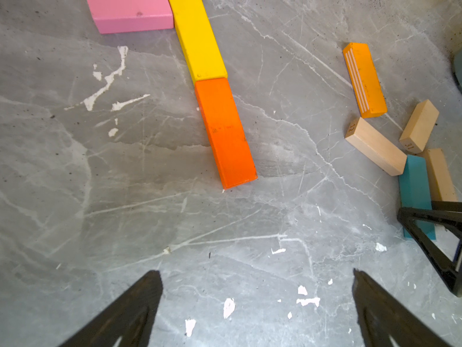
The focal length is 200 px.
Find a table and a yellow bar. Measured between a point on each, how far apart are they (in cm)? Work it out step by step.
Table: pixel (61, 183), depth ≈ 13.6 cm
Yellow bar: pixel (200, 39), depth ≈ 17.5 cm
Offset across the image ≈ 14.5 cm
Depth offset = 17.5 − 13.6 = 3.9 cm
Distance = √(offset across the image² + depth offset²) = √(14.5² + 3.9²) = 15.0 cm
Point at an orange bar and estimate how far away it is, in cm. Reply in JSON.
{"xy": [225, 131], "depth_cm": 16.6}
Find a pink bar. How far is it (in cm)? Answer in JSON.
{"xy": [131, 15], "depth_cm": 16.0}
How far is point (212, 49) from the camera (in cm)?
17.7
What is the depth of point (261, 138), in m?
0.191
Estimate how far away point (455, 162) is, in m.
0.276
